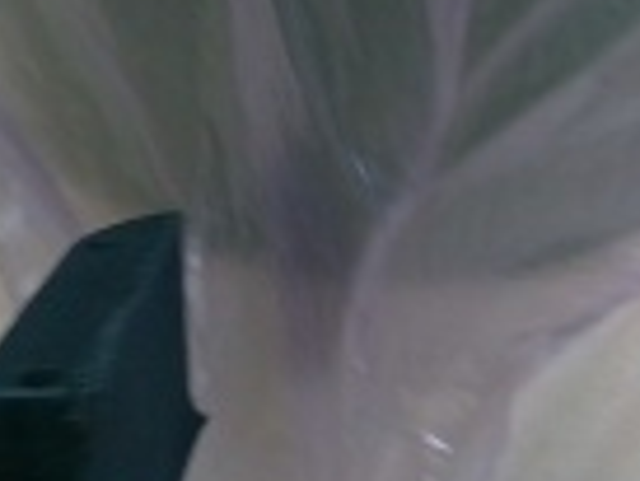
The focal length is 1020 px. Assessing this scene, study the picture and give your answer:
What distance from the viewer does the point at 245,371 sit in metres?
0.15

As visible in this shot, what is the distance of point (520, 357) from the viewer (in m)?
0.16

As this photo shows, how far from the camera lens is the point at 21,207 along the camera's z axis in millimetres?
182

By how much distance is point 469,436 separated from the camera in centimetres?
15.2

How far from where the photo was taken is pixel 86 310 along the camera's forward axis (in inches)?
3.29

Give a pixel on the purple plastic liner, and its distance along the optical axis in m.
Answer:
(352, 441), 0.146 m

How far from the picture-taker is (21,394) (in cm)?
7.3

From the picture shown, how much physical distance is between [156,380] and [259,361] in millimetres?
61

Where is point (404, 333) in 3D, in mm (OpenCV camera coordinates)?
(13, 15, 159)

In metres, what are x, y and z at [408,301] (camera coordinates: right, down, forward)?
(0.014, 0.010, 0.162)

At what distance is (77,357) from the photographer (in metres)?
0.08

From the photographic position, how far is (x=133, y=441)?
8.2cm
